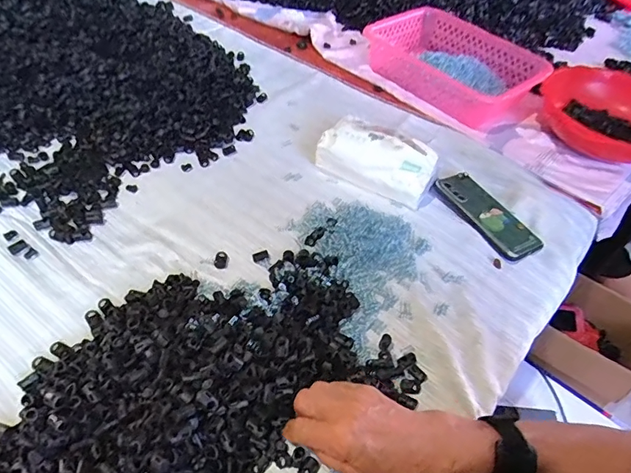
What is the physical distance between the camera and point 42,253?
0.53 metres

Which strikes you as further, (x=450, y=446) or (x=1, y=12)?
(x=1, y=12)

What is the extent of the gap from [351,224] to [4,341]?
0.41m

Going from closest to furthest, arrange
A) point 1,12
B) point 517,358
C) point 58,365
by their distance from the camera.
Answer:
1. point 58,365
2. point 517,358
3. point 1,12

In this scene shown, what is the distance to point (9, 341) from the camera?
1.532 ft

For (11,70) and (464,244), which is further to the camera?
(11,70)

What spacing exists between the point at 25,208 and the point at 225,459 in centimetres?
42.1

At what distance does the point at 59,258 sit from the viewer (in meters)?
0.53

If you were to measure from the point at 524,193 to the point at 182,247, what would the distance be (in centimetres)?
48.6

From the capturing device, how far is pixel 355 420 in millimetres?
348

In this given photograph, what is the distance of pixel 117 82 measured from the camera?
28.07 inches

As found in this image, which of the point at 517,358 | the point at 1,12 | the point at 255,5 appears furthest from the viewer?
the point at 255,5

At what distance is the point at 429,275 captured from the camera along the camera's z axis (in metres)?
0.57

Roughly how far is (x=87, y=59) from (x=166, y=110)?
0.503 feet

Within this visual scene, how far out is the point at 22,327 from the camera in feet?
1.57

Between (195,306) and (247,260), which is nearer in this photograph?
(195,306)

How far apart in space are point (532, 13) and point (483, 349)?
2.943ft

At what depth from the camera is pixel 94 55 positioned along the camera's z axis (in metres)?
0.71

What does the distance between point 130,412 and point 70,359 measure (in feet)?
0.31

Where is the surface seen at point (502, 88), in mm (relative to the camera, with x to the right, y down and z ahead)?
(352, -277, 865)

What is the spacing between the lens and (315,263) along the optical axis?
1.772ft

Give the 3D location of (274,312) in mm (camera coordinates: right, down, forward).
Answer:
(-44, 82, 480)

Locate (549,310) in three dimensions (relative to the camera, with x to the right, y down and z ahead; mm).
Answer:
(292, 93, 558)
